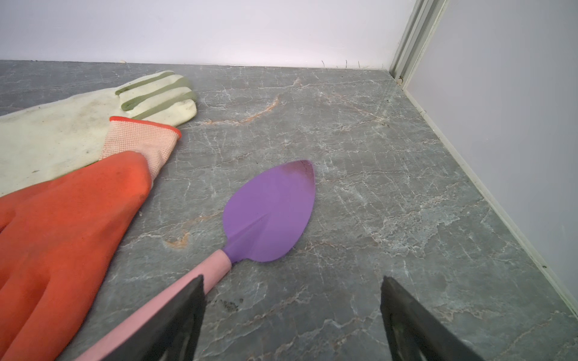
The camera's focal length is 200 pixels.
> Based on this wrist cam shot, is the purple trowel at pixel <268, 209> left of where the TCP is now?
Yes.
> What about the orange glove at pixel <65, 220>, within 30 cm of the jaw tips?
Yes.
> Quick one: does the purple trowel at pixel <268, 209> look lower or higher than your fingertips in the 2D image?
Higher.
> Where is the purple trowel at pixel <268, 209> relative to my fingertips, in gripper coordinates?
1.9 cm left / 2.0 cm down / 8.6 cm forward.
